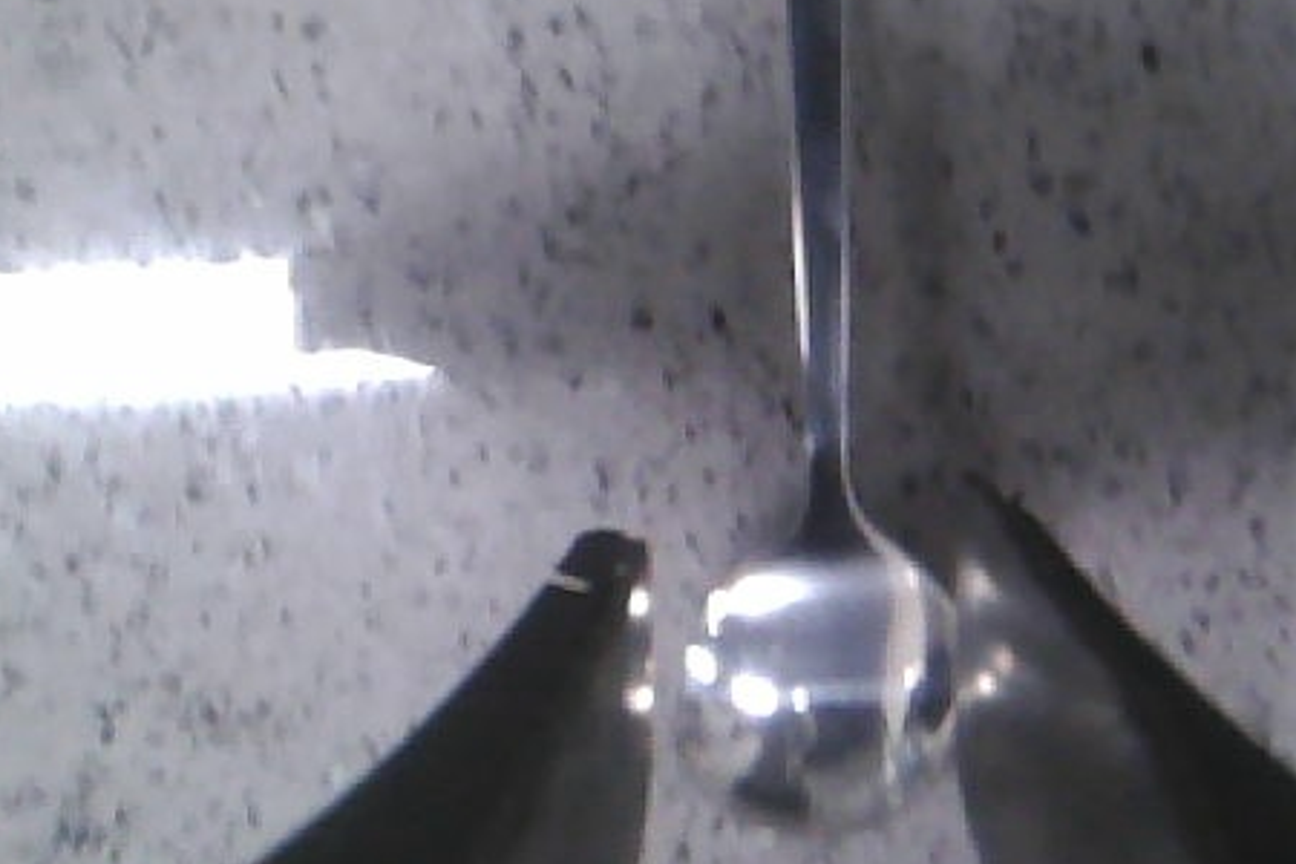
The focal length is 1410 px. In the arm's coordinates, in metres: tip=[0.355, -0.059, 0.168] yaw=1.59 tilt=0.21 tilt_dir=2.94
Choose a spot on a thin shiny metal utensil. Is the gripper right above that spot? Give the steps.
Thin shiny metal utensil: at (816, 709)
Spot straight below the gripper: (795, 440)
Error right in the picture: about 0.001 m
Error up in the picture: about -0.032 m
Picture right, in the arm's axes = (cos(yaw), sin(yaw)) = (cos(1.59), sin(1.59)) = (-0.019, 1.000)
Picture up, in the arm's axes = (-sin(yaw), cos(yaw)) = (-1.000, -0.019)
Move = error right * picture right + error up * picture up = 0.001 * (-0.019, 1.000) + (-0.032) * (-1.000, -0.019) = (0.032, 0.002) m
New position = tip + move = (0.355, -0.059) + (0.032, 0.002) = (0.387, -0.057) m
Distance to move = sqrt(0.032^2 + 0.002^2) = 0.032 m
Lined up (within 0.02 m)? 0.032 >= 0.02, so no
